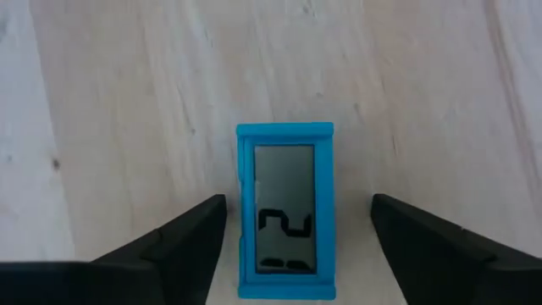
Find: distance between gripper tips and the blue timer. Answer in inches. Leave out the unit.
Answer: 0.7
